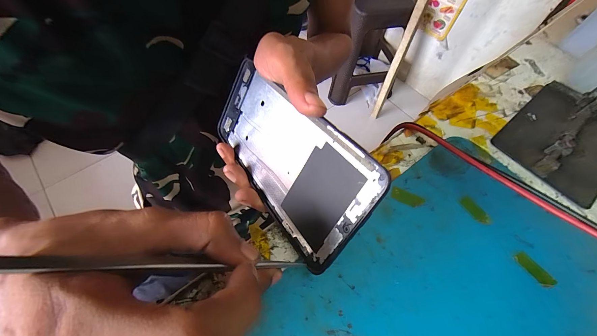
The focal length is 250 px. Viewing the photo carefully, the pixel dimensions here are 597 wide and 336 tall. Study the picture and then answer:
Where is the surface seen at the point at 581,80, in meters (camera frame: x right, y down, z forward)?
(0.282, -0.087, 0.252)

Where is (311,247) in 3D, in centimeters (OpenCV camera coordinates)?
(0.7, 4.6, 14.7)

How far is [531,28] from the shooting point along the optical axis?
103.5cm

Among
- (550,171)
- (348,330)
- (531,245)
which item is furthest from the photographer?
(550,171)

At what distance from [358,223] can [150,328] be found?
9.1 centimetres

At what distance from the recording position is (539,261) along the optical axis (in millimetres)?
167

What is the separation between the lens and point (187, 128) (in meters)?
0.282

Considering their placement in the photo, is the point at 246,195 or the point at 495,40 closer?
the point at 246,195

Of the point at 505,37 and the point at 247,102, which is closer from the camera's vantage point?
the point at 247,102

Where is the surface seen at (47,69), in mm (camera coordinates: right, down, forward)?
(-161, -63, 163)

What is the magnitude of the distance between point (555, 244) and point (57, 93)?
1.184 feet

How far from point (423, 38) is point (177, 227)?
1641 millimetres

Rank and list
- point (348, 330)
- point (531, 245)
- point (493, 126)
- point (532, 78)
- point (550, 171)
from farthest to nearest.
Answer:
point (532, 78) > point (493, 126) > point (550, 171) > point (531, 245) > point (348, 330)

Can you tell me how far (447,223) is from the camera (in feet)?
0.577

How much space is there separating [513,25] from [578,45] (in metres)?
1.066

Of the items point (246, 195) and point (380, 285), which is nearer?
point (380, 285)

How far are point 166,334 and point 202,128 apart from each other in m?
0.248

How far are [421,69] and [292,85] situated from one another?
5.195 ft

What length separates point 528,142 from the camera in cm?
21.7

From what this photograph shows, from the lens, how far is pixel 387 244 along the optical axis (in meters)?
0.166

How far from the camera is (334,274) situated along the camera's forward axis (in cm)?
15.5

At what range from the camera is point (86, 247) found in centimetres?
10.0

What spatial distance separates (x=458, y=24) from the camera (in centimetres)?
123.0
